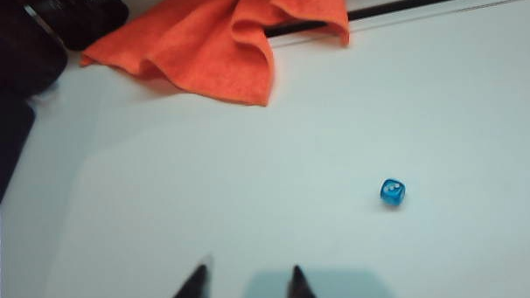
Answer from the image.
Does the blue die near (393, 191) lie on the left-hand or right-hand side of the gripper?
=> right
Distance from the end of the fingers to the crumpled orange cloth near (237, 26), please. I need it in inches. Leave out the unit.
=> 11.3
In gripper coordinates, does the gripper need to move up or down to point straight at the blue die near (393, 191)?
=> down
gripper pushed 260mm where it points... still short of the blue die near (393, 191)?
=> No
